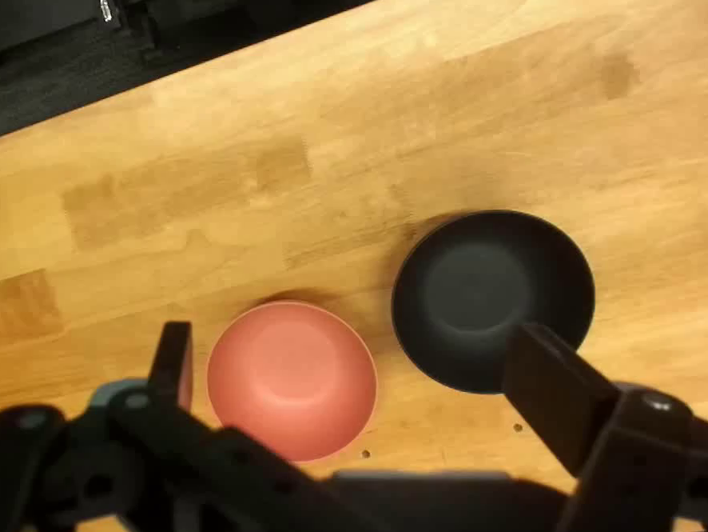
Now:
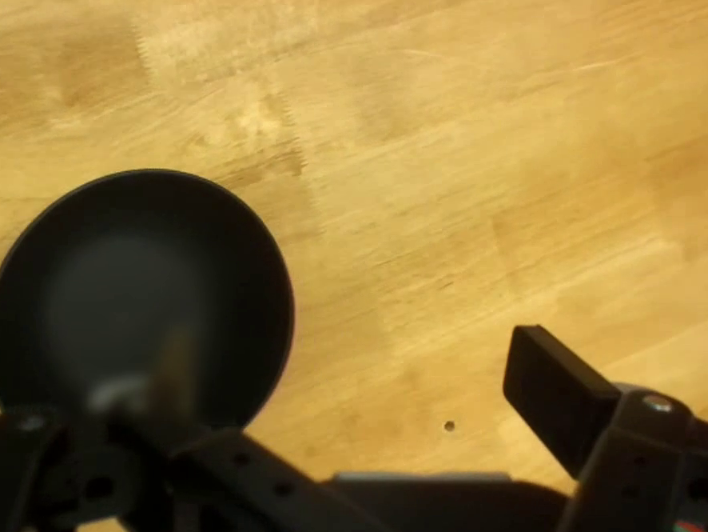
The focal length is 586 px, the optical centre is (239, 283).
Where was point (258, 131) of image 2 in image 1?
[383, 209]
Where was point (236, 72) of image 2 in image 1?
[370, 169]
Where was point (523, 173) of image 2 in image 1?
[607, 247]
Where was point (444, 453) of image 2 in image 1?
[510, 446]
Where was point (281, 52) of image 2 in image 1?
[405, 155]
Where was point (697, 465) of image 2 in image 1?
on the gripper
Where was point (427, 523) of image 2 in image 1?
on the gripper
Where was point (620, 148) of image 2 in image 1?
out of view
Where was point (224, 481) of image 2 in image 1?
on the gripper
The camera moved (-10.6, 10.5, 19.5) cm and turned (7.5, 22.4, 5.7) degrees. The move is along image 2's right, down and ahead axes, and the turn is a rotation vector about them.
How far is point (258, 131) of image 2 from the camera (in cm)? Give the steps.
Match in image 1: (383, 209)
Lens distortion: small
Without the rotation = (383, 209) rotated by (-7.5, -22.4, -5.7) degrees = (146, 285)
Parallax in y = 285 − 131 = 154 px
Pixels from centre = 285 − 283 = 2 px
Depth = (focal length × move down − pixels from centre × move ahead) / parallax = (586 × 10.5 − 2 × 19.5) / 154 = (6153 − 39) / 154 = 6114 / 154 = 39.7 cm
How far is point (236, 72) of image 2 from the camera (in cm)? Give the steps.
Match in image 1: (370, 169)
Lens distortion: small
Without the rotation = (370, 169) rotated by (-7.5, -22.4, -5.7) degrees = (130, 248)
Parallax in y = 248 − 72 = 176 px
Pixels from centre = 248 − 283 = -35 px
Depth = (focal length × move down − pixels from centre × move ahead) / parallax = (586 × 10.5 − (-35) × 19.5) / 176 = (6153 − (-682.5)) / 176 = 6835.5 / 176 = 38.8 cm
